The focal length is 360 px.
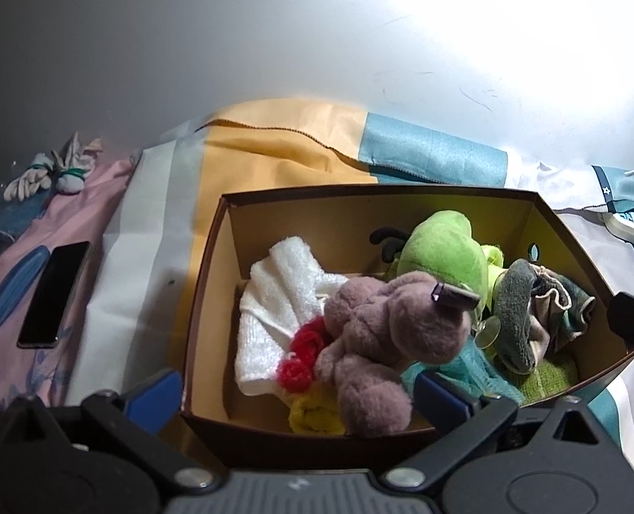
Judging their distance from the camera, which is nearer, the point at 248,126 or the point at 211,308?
the point at 211,308

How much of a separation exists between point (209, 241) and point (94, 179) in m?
0.467

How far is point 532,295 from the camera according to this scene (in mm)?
274

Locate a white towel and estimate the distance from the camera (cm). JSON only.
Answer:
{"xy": [281, 297], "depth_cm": 30.5}

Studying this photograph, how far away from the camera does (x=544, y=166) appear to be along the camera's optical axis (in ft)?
1.715

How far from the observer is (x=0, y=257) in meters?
0.407

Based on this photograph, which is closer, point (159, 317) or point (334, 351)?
point (334, 351)

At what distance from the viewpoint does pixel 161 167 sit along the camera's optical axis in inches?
16.24

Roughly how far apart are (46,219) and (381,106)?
1.918 feet

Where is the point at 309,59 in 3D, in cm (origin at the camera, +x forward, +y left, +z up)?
(47.5, 0.8, 29.2)

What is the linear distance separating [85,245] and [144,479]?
481 millimetres

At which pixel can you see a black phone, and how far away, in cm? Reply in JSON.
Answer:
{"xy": [53, 292], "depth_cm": 37.8}

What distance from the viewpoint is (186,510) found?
0.045 m

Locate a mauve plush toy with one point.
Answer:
(387, 336)

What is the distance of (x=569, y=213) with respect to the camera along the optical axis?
18.83 inches

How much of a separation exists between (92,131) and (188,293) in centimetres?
44.2

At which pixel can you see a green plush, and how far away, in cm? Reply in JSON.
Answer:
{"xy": [445, 248], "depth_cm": 24.8}

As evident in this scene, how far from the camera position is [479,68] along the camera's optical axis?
0.452 metres

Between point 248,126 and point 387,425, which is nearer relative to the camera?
point 387,425

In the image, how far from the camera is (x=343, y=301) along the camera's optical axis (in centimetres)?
25.7

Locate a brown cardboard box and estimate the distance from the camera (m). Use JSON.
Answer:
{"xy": [213, 272], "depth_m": 0.271}

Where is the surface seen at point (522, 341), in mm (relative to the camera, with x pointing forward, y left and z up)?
(240, -160, -62)
